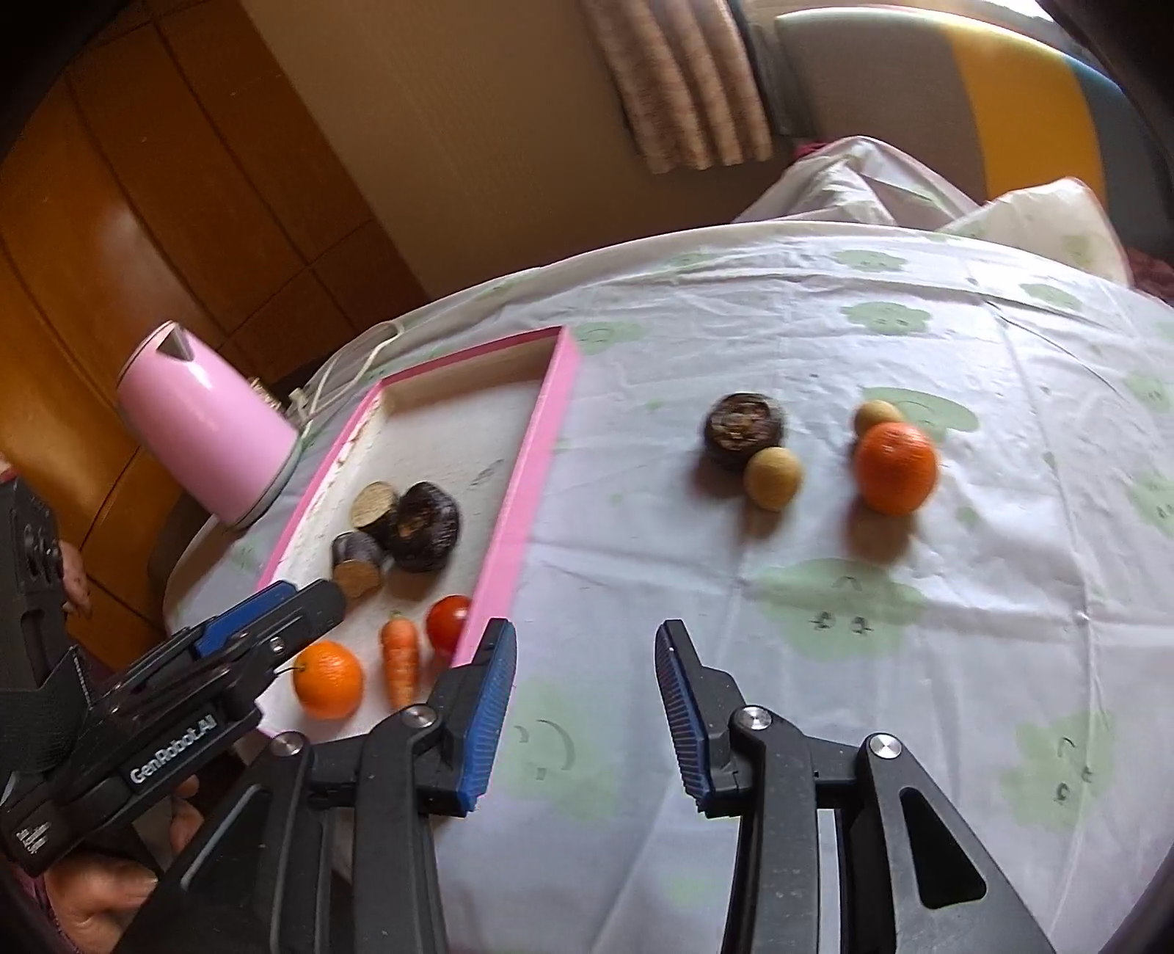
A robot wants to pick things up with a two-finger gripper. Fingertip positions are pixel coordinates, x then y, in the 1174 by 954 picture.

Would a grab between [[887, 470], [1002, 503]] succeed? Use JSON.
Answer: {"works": false, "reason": "finger_hits_object"}

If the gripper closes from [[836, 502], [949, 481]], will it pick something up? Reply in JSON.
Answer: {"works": true}

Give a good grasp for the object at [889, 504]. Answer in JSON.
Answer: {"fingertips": [[831, 467], [952, 503]]}

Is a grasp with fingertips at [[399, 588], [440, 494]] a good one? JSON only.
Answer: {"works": true}

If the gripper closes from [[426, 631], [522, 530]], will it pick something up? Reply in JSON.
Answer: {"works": false, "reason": "misses"}

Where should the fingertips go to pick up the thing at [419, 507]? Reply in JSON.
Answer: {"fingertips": [[392, 586], [475, 497]]}

